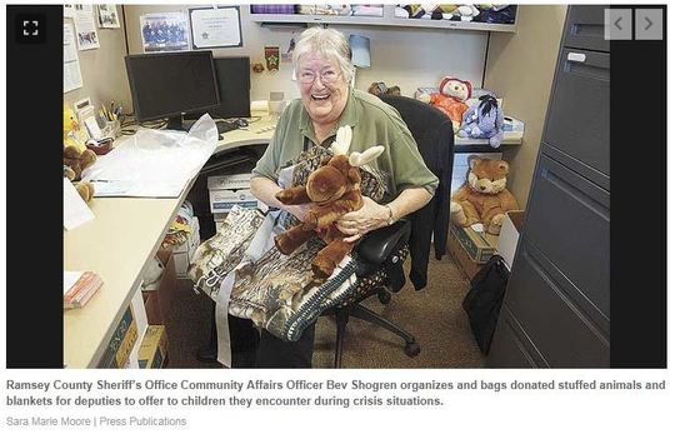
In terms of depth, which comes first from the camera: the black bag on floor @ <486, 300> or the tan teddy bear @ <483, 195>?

black bag on floor

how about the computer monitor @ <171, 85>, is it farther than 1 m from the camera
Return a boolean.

true

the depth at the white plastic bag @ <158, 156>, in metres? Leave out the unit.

2.05

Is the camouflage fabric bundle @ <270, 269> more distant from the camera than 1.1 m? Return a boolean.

true

